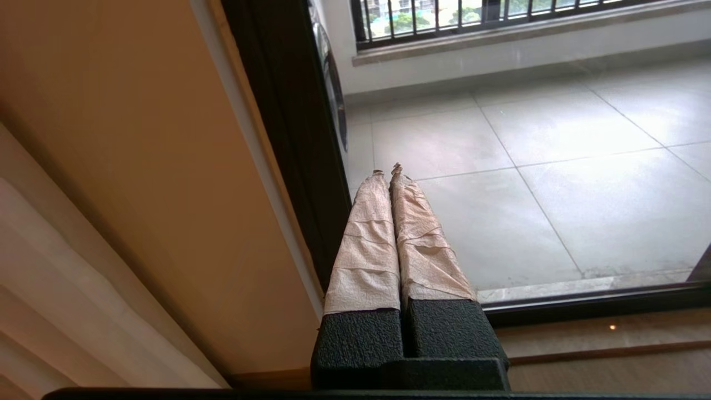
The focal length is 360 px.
The actual distance between the surface at (529, 214) and the surface at (555, 358) is close to 522 millimeters.
A string stretched from the surface at (126, 233) to the surface at (374, 78) would measure 1743 millimeters.
A string stretched from the surface at (23, 101) to the surface at (66, 330) would measure 284 millimeters.
